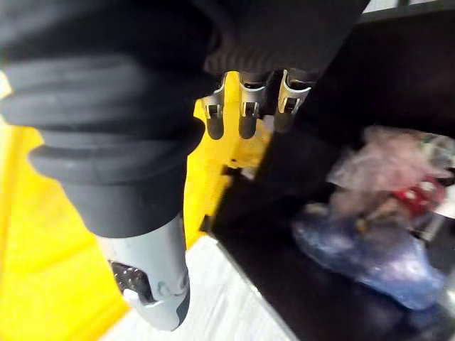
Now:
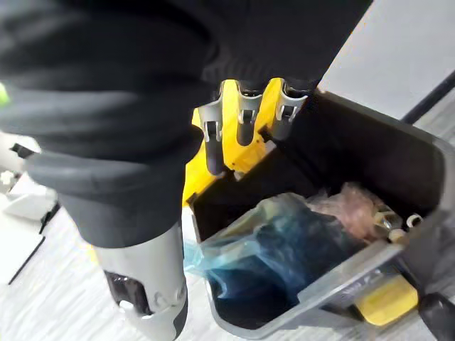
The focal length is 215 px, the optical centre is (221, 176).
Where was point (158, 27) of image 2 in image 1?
on the gripper
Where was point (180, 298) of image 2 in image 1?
on the gripper
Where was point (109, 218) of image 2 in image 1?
on the gripper
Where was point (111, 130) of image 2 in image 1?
on the gripper
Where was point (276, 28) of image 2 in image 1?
on the gripper
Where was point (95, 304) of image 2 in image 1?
out of view
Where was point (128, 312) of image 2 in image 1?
on the gripper
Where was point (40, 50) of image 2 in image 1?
on the gripper
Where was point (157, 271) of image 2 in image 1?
on the gripper
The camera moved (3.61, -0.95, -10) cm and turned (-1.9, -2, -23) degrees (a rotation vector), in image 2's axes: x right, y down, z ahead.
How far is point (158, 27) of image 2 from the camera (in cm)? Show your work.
In image 1: it moves with the camera, so can't triangulate
Depth: about 4.2 cm
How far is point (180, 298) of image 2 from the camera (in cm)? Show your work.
In image 1: it moves with the camera, so can't triangulate
Depth: about 7.6 cm
